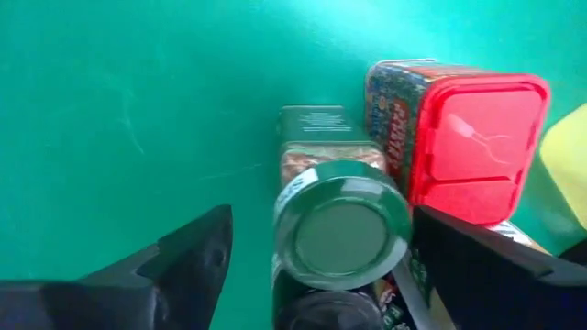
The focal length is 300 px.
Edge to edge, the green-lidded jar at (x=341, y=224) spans four centimetres.
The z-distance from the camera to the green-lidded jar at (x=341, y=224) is nine centimetres.
